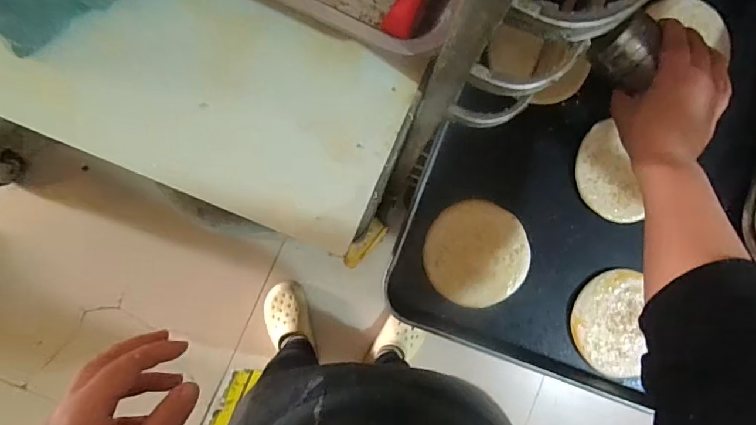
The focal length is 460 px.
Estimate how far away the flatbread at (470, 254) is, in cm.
52.0
